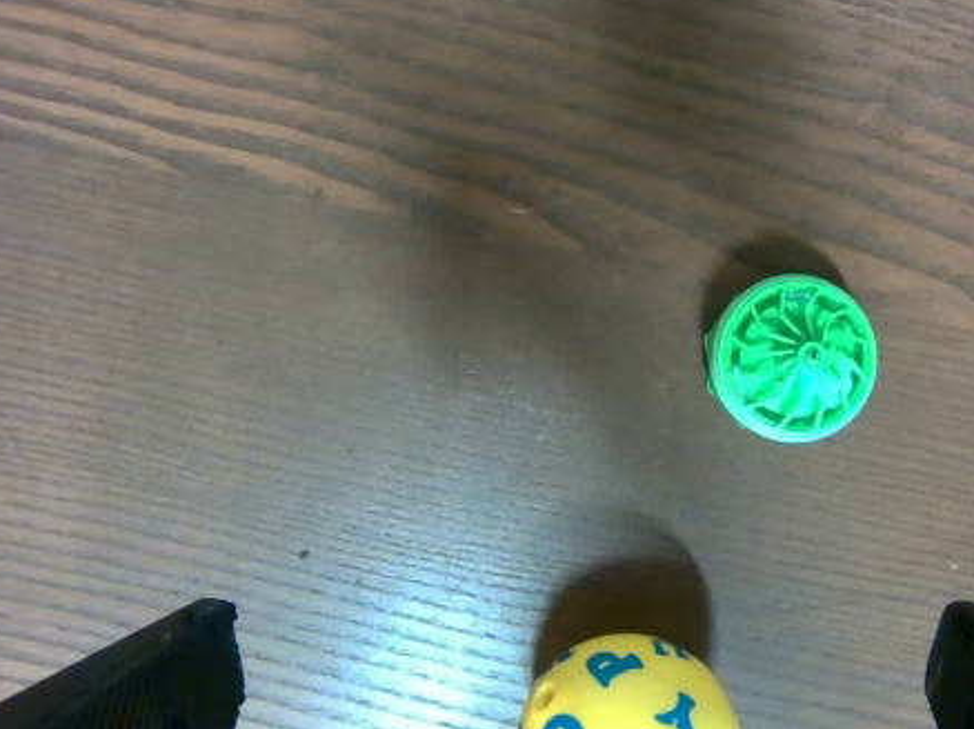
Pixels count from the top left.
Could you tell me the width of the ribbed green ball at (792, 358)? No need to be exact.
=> Just about 2 in.
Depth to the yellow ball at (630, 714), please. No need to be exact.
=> It's roughly 7 in from the lens.
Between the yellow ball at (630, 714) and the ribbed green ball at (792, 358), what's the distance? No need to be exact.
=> Roughly 4 in in a straight line.
